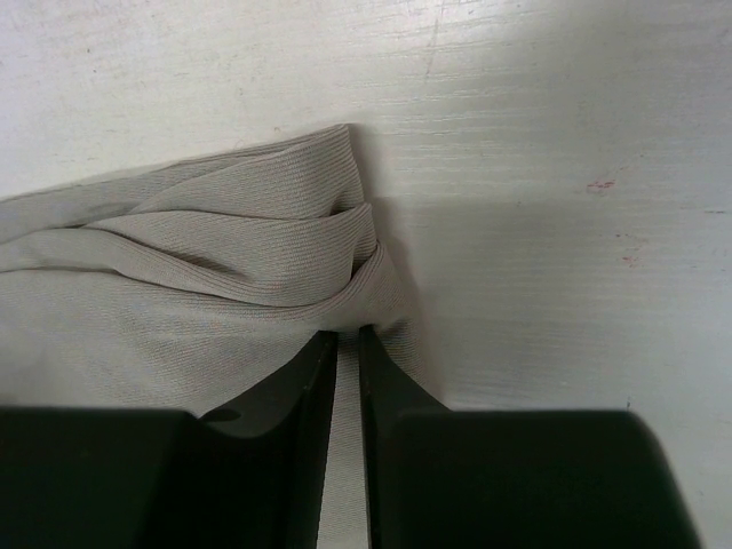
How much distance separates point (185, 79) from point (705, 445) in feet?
0.609

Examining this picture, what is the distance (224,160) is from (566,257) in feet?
0.340

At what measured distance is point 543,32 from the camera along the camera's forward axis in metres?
0.091

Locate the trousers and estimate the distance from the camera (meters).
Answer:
(173, 263), 0.161 meters

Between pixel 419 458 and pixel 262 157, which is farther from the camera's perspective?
pixel 262 157

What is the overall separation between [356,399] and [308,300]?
0.153 ft

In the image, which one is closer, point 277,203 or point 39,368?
point 277,203

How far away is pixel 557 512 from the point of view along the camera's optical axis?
0.096 feet

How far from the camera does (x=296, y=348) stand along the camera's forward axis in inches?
6.44

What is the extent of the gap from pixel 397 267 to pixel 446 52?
0.061 m

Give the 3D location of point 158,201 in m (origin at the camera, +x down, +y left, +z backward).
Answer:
(-0.028, 0.073, -0.156)

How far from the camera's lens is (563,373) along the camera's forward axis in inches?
5.34

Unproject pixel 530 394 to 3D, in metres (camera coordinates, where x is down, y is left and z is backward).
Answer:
(0.036, -0.053, -0.144)

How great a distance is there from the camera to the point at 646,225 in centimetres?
10.4

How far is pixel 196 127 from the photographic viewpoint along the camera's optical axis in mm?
135

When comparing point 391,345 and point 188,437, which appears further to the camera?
point 391,345

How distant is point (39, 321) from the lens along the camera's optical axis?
0.211 m

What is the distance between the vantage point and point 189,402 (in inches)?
7.87
